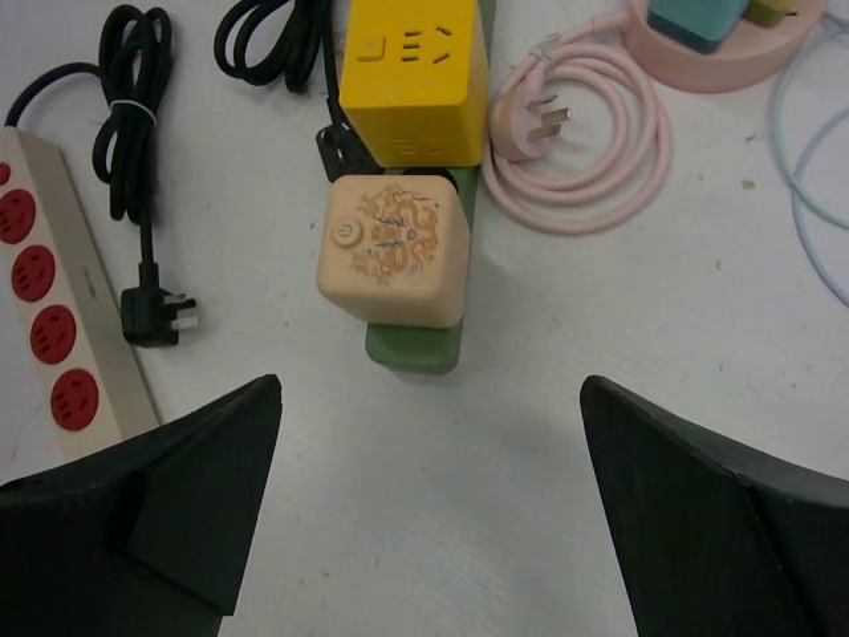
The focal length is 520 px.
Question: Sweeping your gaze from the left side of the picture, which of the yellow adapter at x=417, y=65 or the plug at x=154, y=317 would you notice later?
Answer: the yellow adapter

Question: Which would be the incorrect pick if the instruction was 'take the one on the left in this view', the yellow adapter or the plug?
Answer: the yellow adapter

